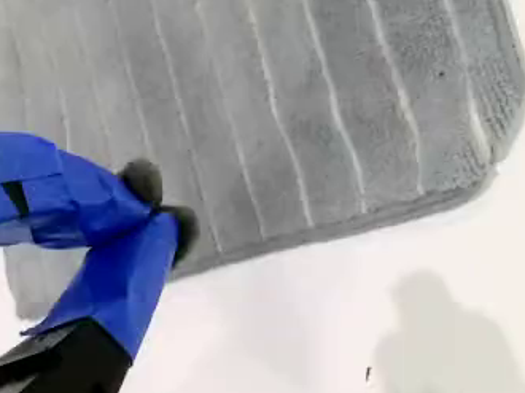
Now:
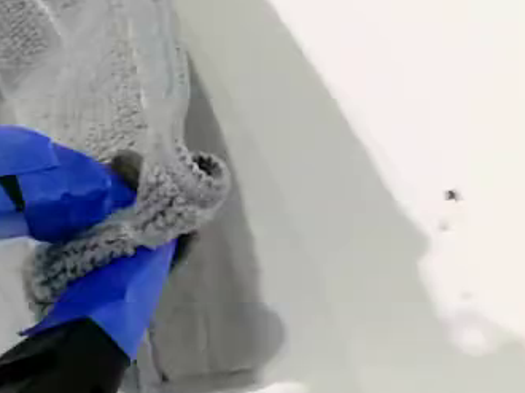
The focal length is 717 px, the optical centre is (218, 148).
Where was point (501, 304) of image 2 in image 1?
out of view
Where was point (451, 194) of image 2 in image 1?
out of view
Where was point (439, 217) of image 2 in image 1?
out of view
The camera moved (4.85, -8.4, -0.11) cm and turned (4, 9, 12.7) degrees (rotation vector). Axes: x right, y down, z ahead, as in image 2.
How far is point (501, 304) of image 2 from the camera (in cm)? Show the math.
In image 1: out of view, so can't triangulate
Depth ≈ 19.9 cm
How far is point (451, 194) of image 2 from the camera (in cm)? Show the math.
In image 1: out of view, so can't triangulate
Depth ≈ 20.0 cm
